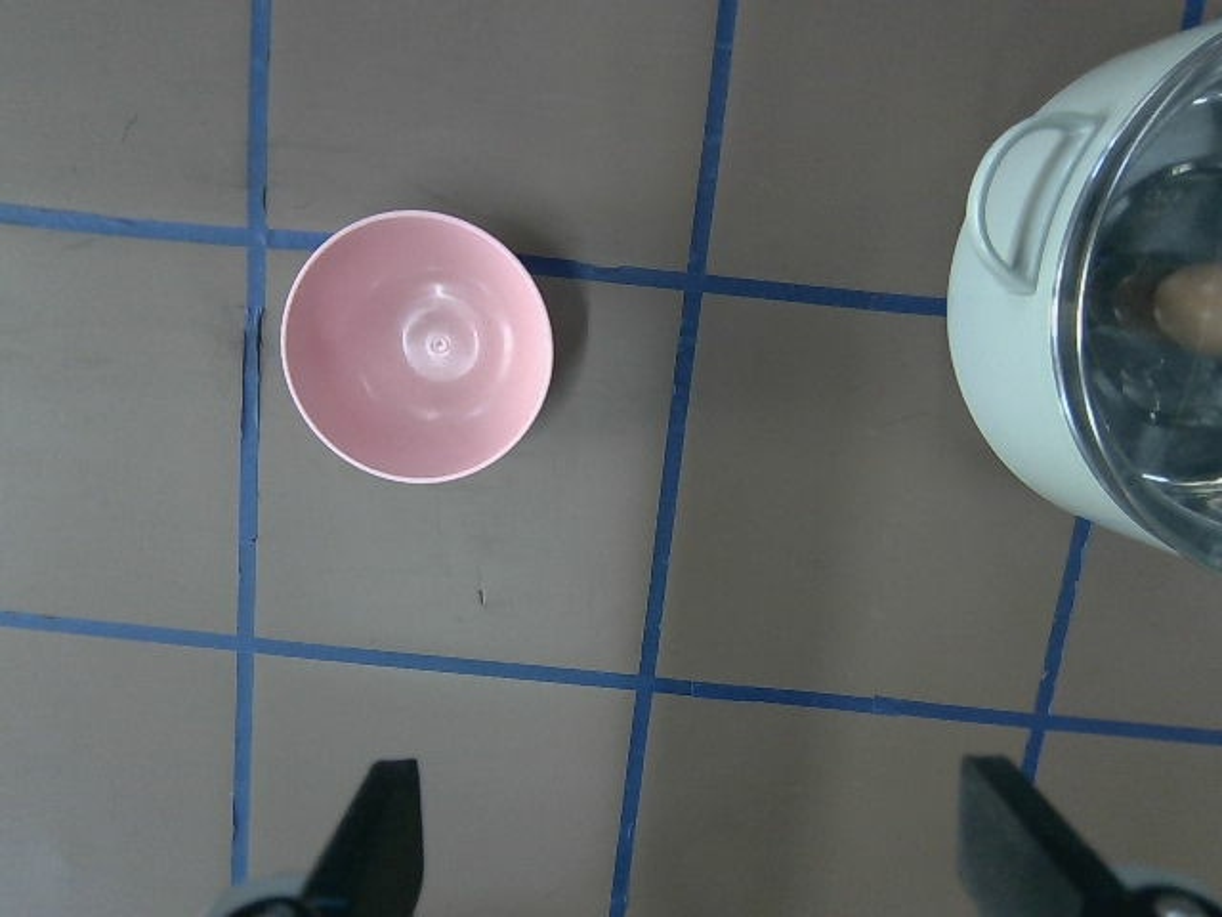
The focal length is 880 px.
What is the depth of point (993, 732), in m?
0.53
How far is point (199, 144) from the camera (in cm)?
47.0
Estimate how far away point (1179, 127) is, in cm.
40.9
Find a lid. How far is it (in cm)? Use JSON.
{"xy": [1138, 287], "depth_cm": 43.4}
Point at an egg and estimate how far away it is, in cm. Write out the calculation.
Location: (1190, 291)
Edge pixels: (1187, 266), (1187, 348)
Size in pixels = 348 - 266 = 82 px
Physical size ≈ 4.0 cm
Depth = focal length × physical size / size in pixels = 880 × 4.0 / 82 = 42.9 cm
